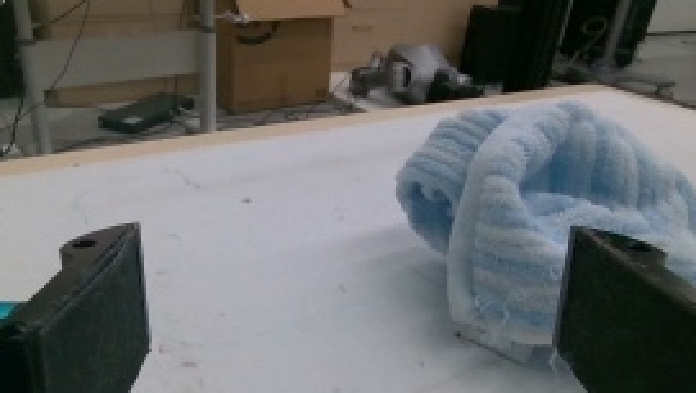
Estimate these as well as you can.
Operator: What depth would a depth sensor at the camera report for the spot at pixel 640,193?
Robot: Approx. 0.25 metres
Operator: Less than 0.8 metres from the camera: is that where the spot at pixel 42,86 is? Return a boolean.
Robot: False
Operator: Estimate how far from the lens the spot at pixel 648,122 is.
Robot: Approx. 0.58 metres
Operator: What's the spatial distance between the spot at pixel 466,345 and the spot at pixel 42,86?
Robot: Approx. 1.81 metres
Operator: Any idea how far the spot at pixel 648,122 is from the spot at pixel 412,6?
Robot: Approx. 2.71 metres
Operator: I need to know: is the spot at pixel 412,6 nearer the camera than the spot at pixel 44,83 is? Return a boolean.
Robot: False
